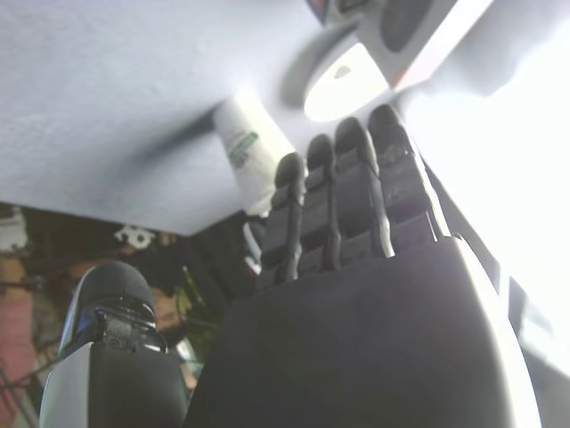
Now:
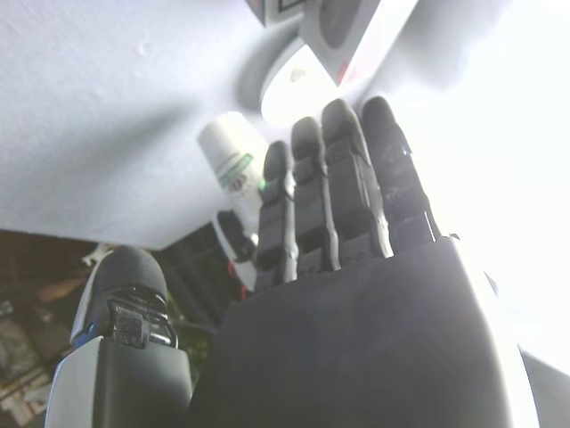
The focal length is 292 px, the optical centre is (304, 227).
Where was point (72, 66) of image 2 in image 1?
[138, 61]
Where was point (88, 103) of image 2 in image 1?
[147, 97]
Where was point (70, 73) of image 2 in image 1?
[136, 68]
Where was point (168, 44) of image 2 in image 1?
[228, 41]
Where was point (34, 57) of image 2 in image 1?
[106, 52]
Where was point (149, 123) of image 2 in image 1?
[198, 117]
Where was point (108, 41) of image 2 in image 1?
[174, 38]
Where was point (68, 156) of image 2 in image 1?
[122, 146]
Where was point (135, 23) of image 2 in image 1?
[201, 21]
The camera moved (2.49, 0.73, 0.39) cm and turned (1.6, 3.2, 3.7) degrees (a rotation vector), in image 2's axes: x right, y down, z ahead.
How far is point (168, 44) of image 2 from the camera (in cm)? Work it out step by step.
In image 1: (228, 41)
Lens distortion: small
With the camera's turn undone = (228, 41) rotated by (-1.6, -3.2, -3.7) degrees = (200, 55)
Shift in x = 200 - 168 = 32 px
Pixels from centre = 200 - 304 = -104 px
Depth = (focal length * move right - pixels from centre * move ahead) / shift = (292 * 2.49 - (-104) * 0.39) / 32 = (727.08 - (-40.56)) / 32 = 767.64 / 32 = 24.0 cm
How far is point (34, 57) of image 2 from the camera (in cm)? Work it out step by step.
In image 1: (106, 52)
Lens distortion: too large to triangulate
Depth ≈ 18.3 cm
